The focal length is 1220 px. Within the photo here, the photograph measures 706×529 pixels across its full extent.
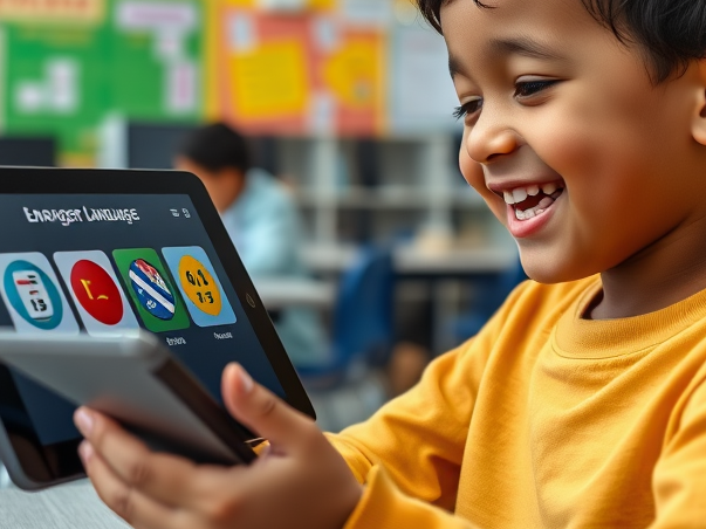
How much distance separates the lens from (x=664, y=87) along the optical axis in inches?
28.6

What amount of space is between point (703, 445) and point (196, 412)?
0.26m

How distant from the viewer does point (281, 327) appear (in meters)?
3.52

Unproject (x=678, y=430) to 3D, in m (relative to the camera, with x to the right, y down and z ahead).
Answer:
(0.17, 0.09, 0.66)

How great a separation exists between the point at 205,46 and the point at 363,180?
1.11m

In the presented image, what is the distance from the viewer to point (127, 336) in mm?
493

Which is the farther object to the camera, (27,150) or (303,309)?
(27,150)

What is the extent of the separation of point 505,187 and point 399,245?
507 cm

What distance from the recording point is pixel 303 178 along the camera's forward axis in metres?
6.53

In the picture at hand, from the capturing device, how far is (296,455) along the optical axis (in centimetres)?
56

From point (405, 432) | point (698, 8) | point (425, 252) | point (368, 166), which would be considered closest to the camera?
point (698, 8)

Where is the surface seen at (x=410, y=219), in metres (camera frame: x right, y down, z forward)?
(0.31, -0.25, 6.71)

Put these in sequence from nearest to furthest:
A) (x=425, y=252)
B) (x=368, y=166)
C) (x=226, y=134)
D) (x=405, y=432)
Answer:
1. (x=405, y=432)
2. (x=226, y=134)
3. (x=425, y=252)
4. (x=368, y=166)

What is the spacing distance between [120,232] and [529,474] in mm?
311

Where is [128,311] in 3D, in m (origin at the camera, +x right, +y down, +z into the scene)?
(-0.13, 0.03, 0.70)

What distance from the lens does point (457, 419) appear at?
0.91m

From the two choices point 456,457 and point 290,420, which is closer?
point 290,420

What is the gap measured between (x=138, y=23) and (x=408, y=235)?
1815 mm

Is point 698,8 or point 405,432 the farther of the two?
point 405,432

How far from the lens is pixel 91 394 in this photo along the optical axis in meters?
0.57

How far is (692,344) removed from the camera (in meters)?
0.73

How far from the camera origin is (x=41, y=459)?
0.62 metres

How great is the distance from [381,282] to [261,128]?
2.92 metres
